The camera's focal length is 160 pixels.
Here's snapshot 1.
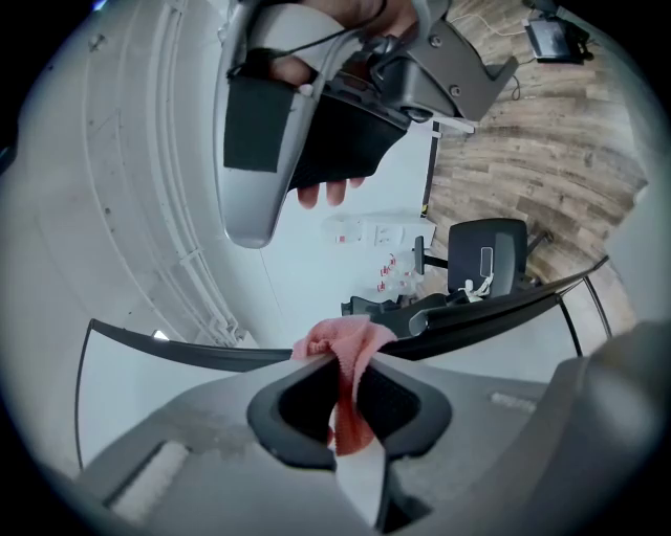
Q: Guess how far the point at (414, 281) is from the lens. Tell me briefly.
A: 215 cm, roughly.
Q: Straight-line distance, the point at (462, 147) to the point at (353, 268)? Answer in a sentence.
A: They're about 186 cm apart.
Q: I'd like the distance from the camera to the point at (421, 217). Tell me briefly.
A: About 183 cm from the camera.
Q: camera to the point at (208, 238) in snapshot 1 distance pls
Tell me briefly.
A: Maybe 177 cm.
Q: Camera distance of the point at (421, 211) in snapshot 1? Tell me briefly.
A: About 180 cm from the camera.
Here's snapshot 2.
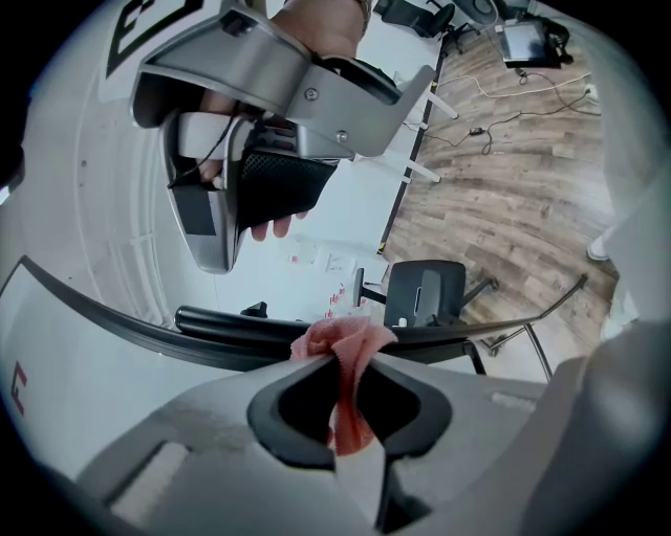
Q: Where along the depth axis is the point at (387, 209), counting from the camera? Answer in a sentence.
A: The point at (387, 209) sits about 183 cm away.
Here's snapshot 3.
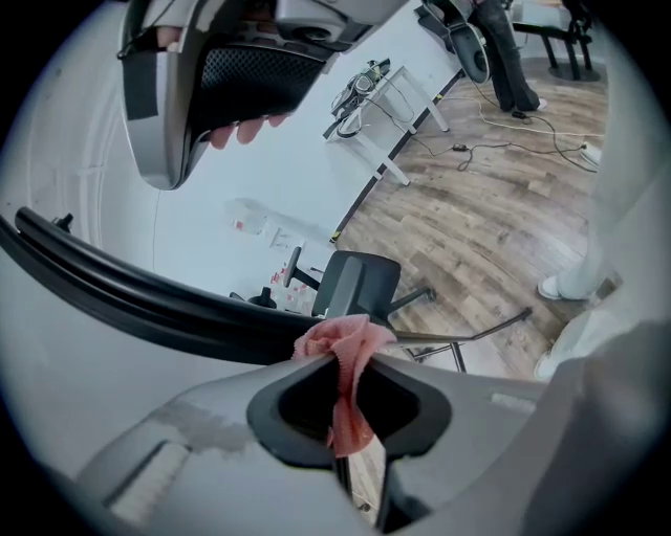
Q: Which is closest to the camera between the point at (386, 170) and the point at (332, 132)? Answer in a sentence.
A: The point at (332, 132) is the nearer one.
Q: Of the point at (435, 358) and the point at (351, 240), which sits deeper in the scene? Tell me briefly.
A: Looks like the point at (351, 240).
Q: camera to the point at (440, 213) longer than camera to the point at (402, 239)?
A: No
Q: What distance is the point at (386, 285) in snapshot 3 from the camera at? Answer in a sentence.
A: I'd estimate 56 cm.
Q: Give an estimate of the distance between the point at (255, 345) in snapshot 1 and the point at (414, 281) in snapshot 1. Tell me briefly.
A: approx 316 cm
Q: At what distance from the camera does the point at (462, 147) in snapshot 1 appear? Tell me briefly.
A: Somewhere near 99 cm.
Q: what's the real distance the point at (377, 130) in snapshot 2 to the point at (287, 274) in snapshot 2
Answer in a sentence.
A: My estimate is 200 cm.
